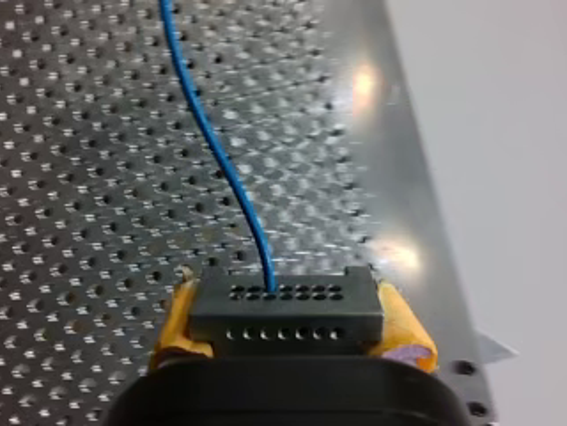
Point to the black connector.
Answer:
(286,313)

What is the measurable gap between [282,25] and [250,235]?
0.500 ft

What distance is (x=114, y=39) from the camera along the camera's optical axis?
375 mm

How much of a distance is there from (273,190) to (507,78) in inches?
7.75

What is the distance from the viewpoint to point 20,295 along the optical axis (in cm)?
36.0

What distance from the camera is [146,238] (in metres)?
0.367

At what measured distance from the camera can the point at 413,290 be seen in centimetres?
38.4

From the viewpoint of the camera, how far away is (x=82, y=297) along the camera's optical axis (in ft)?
1.179

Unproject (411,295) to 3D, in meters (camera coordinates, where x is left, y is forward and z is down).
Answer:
(-0.092, 0.383, 0.059)

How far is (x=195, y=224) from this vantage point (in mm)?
371

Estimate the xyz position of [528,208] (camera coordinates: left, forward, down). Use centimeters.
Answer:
(-18.4, 40.5, -0.3)

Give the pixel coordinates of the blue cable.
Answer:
(209, 134)

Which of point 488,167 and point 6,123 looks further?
point 488,167

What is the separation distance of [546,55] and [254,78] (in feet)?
0.734

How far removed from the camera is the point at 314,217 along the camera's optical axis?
0.380 m

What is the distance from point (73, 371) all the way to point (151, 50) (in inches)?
8.92

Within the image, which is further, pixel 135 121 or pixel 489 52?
pixel 489 52

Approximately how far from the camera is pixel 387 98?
39.3 cm
